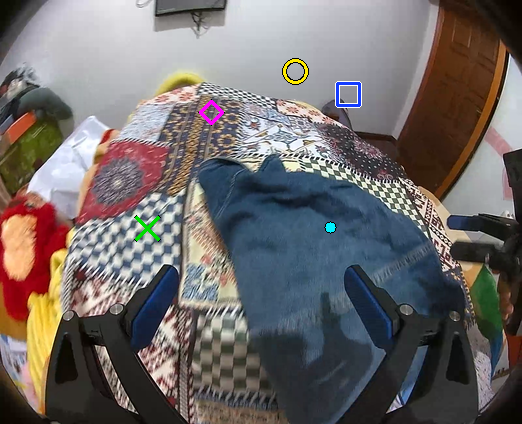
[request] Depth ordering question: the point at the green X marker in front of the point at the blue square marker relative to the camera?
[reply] Yes
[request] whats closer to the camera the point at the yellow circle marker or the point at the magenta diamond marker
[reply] point at the magenta diamond marker
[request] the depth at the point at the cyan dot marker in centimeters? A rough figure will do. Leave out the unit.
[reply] 18
